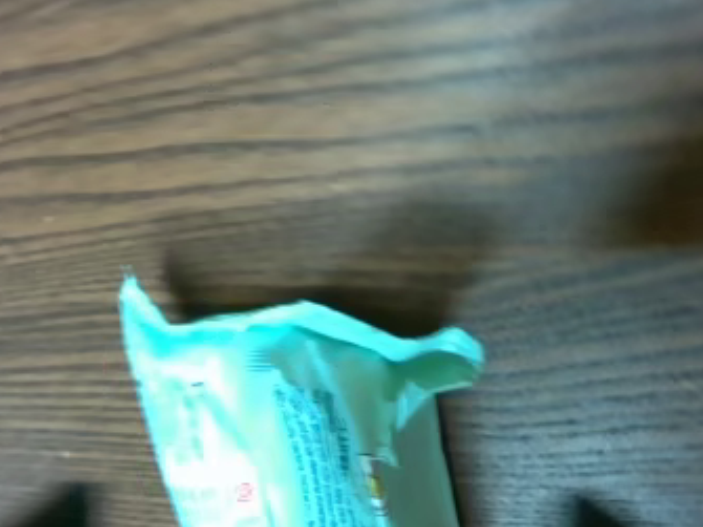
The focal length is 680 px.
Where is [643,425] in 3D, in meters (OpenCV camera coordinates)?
(0.059, 0.033, 0.138)

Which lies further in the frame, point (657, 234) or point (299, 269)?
point (299, 269)

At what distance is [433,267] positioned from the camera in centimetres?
14.3

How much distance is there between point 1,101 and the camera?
168 mm

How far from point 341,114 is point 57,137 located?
7.4 centimetres

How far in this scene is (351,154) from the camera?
142 mm

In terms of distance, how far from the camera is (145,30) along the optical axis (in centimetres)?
14.9

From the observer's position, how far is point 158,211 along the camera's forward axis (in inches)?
6.37

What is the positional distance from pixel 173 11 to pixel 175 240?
2.04 inches

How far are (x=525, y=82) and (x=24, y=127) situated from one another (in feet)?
0.397

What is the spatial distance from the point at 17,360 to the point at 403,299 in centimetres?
11.8

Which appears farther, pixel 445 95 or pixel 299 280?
pixel 299 280

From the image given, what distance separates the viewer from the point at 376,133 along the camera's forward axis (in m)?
0.139

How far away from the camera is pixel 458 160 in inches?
5.32

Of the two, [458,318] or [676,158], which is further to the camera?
[458,318]

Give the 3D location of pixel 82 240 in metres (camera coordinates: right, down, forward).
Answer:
(-0.069, -0.006, 0.172)

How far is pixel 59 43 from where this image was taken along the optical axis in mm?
158

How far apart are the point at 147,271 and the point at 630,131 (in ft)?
0.371

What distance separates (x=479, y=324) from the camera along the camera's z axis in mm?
143

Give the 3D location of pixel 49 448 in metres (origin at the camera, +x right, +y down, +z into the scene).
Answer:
(-0.090, 0.055, 0.199)

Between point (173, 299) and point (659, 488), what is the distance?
0.385ft
